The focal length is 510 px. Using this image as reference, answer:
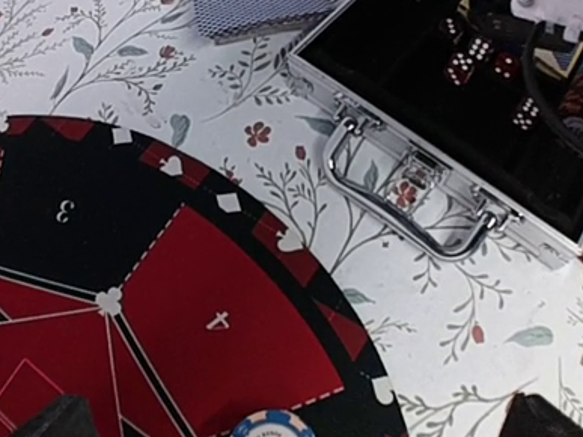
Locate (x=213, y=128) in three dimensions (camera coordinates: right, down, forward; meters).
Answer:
(-0.048, -0.055, 0.311)

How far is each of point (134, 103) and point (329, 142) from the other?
129 mm

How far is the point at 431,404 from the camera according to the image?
0.251 meters

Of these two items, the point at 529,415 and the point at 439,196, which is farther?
the point at 439,196

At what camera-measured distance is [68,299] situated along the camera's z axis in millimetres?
267

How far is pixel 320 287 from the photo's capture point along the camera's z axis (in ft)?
0.894

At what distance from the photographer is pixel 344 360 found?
10.14 inches

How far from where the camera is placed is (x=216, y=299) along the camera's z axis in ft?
0.883

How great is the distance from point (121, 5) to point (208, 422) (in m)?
0.298

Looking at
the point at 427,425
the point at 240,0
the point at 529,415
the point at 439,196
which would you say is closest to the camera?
the point at 529,415

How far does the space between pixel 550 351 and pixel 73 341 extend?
26.3 cm

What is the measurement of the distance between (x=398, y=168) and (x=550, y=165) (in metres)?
0.097

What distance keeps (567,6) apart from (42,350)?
1.006 feet

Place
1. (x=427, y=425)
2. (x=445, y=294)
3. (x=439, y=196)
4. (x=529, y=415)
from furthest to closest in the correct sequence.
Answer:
(x=439, y=196), (x=445, y=294), (x=427, y=425), (x=529, y=415)

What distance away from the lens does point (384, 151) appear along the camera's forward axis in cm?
29.9

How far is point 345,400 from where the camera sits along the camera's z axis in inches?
9.84

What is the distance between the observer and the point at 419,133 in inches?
10.79

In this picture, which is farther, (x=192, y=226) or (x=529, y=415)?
(x=192, y=226)

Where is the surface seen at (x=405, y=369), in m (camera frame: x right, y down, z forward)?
(0.059, 0.080, 0.257)

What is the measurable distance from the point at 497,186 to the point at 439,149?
3.8 centimetres

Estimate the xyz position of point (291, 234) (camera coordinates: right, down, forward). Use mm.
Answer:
(0, 9, 283)

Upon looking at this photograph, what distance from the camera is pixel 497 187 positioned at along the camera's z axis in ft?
0.854

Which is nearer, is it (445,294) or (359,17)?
(445,294)
